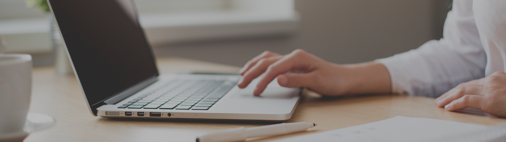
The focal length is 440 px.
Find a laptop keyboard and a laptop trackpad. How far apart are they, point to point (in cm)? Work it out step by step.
Laptop keyboard: pixel (182, 95), depth: about 52.4 cm
Laptop trackpad: pixel (268, 92), depth: about 56.0 cm
Difference across the image: about 10.3 cm
Depth difference = 56.0 - 52.4 = 3.6 cm
Straight-line distance = sqrt(difference across the image^2 + depth difference^2) = sqrt(10.3^2 + 3.6^2) = 10.9 cm
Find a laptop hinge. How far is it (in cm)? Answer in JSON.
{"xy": [131, 91], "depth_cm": 53.8}
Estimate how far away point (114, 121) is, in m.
0.455
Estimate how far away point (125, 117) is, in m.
0.455
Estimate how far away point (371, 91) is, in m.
0.583
